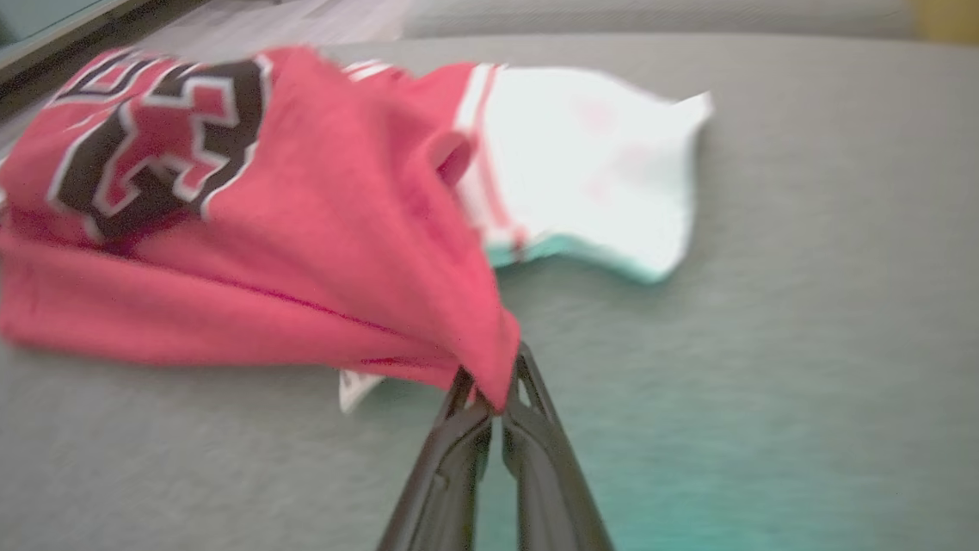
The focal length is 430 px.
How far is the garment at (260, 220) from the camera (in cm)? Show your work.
Physical span: about 11.3 cm
Edges: (242, 363), (282, 48)
Span in pixels = sqrt((282 - 242)^2 + (363 - 48)^2) = 318 px
Depth = focal length * physical span / span in pixels = 430 * 11.3 / 318 = 15.3 cm
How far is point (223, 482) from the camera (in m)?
0.135
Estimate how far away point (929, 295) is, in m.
0.150
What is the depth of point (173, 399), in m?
0.153
